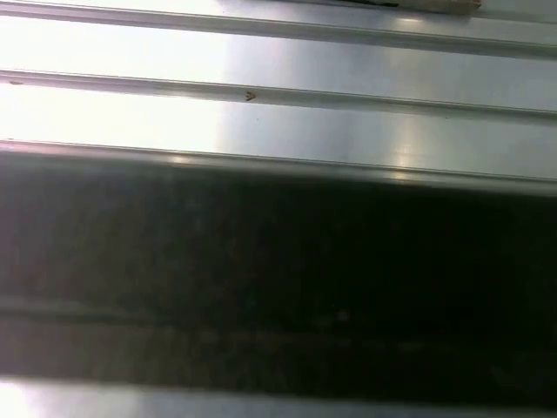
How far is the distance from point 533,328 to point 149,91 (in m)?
0.256

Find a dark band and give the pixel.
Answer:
(278,279)

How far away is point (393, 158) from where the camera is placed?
19.5 cm

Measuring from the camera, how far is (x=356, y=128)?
197mm

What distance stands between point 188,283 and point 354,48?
0.537 feet

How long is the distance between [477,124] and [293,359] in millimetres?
169

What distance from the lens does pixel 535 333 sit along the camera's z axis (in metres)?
0.193

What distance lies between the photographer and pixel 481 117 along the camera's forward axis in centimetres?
19.9

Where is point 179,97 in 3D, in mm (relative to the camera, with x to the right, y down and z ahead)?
(-55, -65, 196)

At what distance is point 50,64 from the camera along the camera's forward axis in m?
0.192

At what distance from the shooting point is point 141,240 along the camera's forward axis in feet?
0.624

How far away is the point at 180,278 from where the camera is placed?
190 millimetres

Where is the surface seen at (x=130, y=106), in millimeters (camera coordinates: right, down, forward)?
(-83, -60, 194)

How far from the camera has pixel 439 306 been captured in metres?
0.193

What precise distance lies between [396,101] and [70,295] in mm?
212
